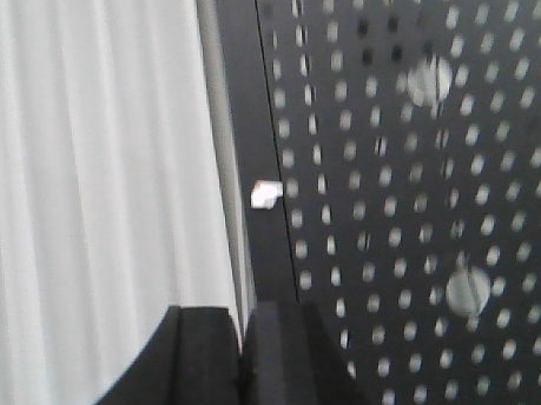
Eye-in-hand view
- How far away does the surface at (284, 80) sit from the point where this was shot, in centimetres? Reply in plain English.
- The range from the camera to the surface at (284, 80) is 29.2 centimetres.
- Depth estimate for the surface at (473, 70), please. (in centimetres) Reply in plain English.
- Along the camera's viewing axis, the surface at (473, 70) is 29.4 centimetres out.
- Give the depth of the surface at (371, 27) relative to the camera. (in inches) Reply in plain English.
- From where the picture was taken, the surface at (371, 27) is about 11.6 inches away.
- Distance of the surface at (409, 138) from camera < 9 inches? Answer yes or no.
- no
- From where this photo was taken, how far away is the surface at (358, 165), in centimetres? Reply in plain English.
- The estimated depth of the surface at (358, 165) from the camera is 28.9 centimetres.
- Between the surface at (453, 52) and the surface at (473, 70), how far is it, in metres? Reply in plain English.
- As the crow flies, the surface at (473, 70) to the surface at (453, 52) is 0.013 metres.
